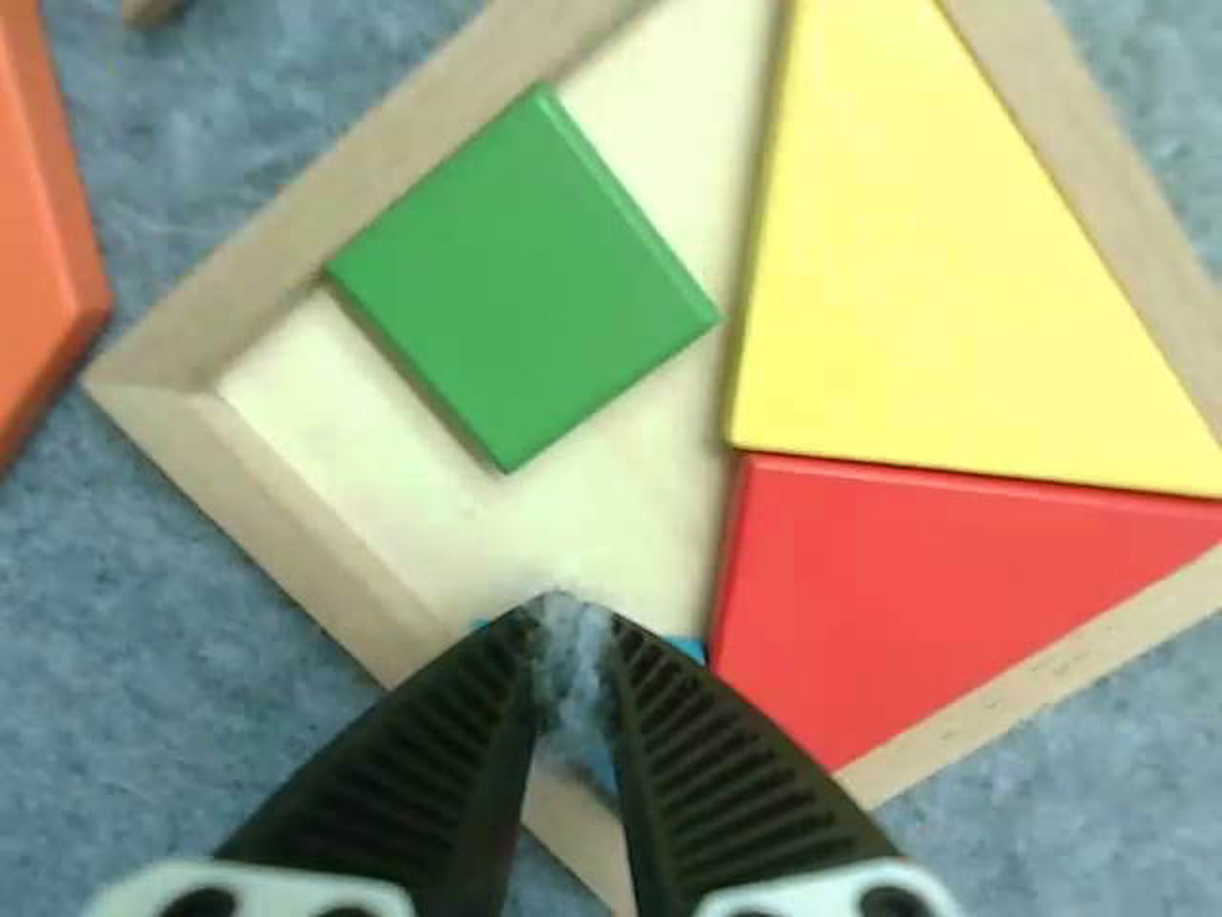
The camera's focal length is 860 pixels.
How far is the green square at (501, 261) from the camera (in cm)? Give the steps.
True span ≈ 3.4 cm
Edge pixels: (433, 172), (606, 400)
Span in pixels = √((606 − 433)² + (400 − 172)²) = 286 px
Depth = focal length × true span / span in pixels = 860 × 3.4 / 286 = 10.2 cm
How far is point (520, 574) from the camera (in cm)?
12.8
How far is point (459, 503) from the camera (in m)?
0.124
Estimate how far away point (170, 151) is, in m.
0.111
